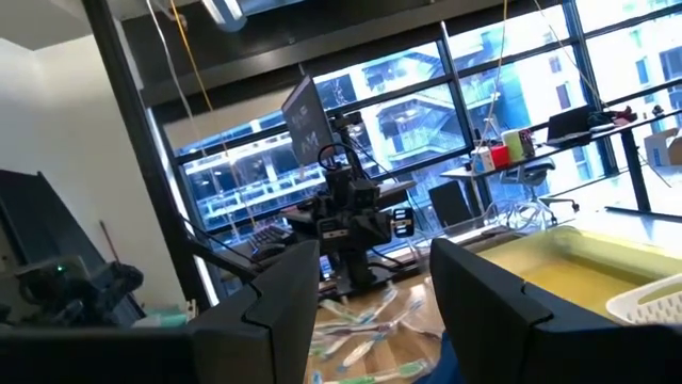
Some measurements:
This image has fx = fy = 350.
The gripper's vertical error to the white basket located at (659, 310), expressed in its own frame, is 17.0 cm down.
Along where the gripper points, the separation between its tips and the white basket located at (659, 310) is 17.7 cm.
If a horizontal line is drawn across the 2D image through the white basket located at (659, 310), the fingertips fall above it.
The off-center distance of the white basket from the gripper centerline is 29.2 cm to the right.
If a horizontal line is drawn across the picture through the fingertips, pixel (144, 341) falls below it.
